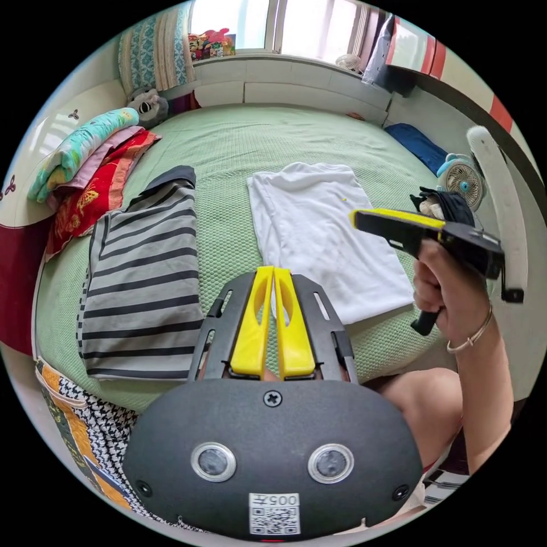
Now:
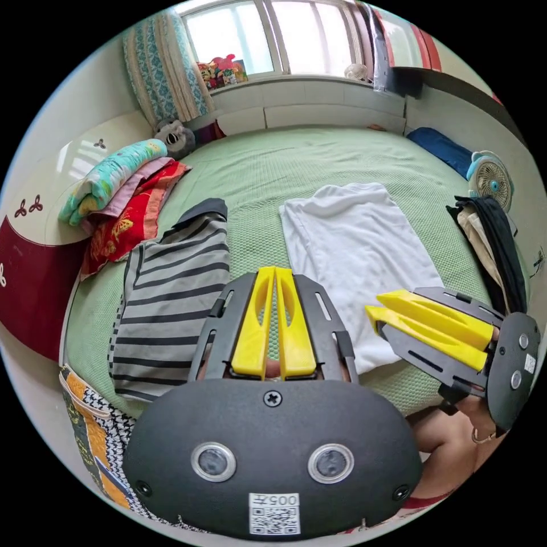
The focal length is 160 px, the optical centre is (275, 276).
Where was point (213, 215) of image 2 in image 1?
[181, 181]
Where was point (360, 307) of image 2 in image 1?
[319, 272]
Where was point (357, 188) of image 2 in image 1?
[325, 168]
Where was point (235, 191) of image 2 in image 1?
[204, 161]
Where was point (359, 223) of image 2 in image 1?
[323, 199]
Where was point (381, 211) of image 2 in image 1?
[345, 190]
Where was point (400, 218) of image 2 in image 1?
[363, 199]
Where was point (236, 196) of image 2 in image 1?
[205, 166]
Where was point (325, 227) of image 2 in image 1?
[290, 199]
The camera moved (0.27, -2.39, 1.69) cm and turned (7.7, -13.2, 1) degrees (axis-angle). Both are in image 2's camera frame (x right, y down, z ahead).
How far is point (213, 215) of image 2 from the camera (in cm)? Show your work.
Same point in image 1: (181, 181)
Lens distortion: too large to triangulate
Depth by eye ≈ 32.0 cm
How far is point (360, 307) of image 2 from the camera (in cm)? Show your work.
Same point in image 1: (319, 272)
Lens distortion: too large to triangulate
Depth by eye ≈ 26.3 cm
